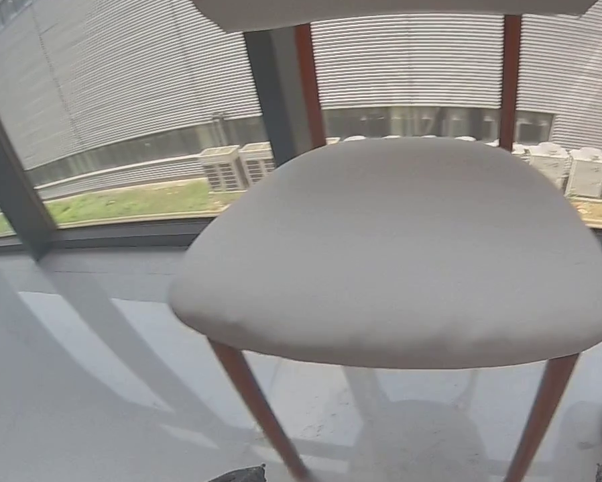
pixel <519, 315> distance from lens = 0.199 m
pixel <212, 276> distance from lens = 0.316 m
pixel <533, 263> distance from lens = 0.224 m
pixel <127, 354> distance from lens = 0.862 m
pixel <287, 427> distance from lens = 0.606 m
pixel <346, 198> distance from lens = 0.355 m
